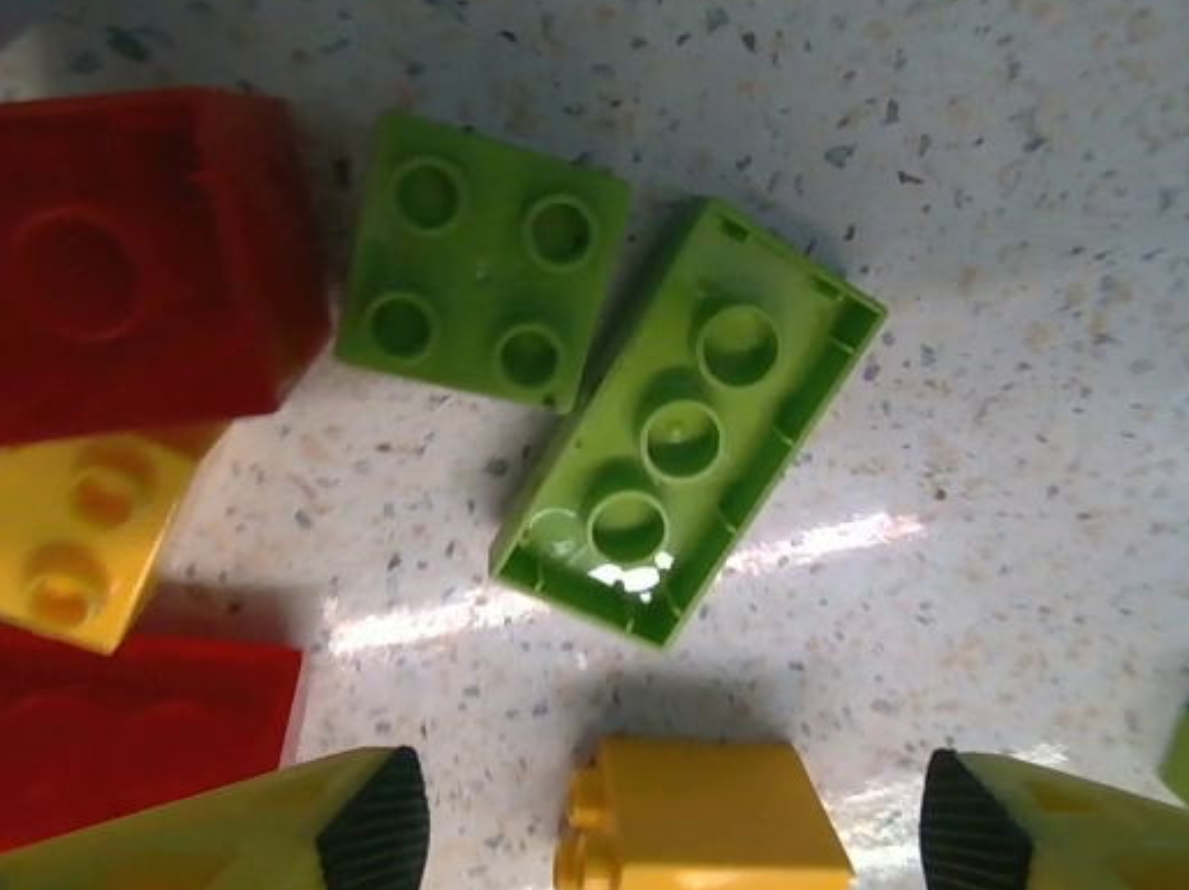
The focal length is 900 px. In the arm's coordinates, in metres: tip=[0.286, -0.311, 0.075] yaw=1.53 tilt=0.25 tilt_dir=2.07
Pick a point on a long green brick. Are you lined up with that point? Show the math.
Long green brick: at (736, 352)
Going straight down, the gripper lands at: (605, 579)
Gap right in the picture ≈ 0.021 m
Gap up in the picture ≈ 0.035 m
Picture right, in the arm's axes = (cos(yaw), sin(yaw)) = (cos(1.53), sin(1.53)) = (0.041, 0.999)
Picture up, in the arm's axes = (-sin(yaw), cos(yaw)) = (-0.999, 0.041)
Move = gap right × picture right + gap up × picture up = 0.021 × (0.041, 0.999) + 0.035 × (-0.999, 0.041) = (-0.034, 0.022) m
Target = tip + move = (0.286, -0.311) + (-0.034, 0.022) = (0.252, -0.289) m
Distance to move = √((-0.034)² + 0.022²) = 0.040 m
Lined up (within 0.02 m)? 0.040 ≥ 0.02, so no
